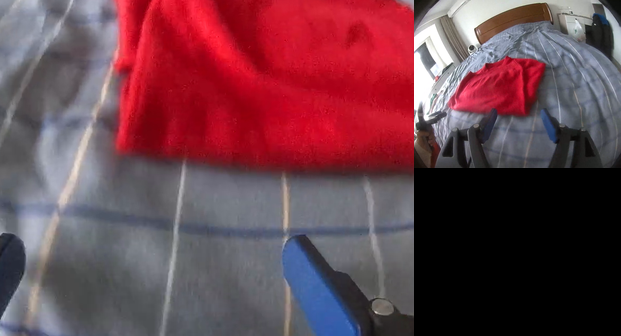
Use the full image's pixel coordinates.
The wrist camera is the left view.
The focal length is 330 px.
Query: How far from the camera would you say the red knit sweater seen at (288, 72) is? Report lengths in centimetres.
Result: It's about 18.7 cm away.
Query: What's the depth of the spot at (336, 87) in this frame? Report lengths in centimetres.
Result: The camera is 18.5 cm from the spot at (336, 87).
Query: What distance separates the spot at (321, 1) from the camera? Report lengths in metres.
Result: 0.254 m or so.
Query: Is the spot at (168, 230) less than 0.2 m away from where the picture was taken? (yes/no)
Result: yes
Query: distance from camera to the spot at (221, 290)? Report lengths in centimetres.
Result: I'd say 12.1 cm.
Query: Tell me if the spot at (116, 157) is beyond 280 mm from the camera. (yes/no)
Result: no
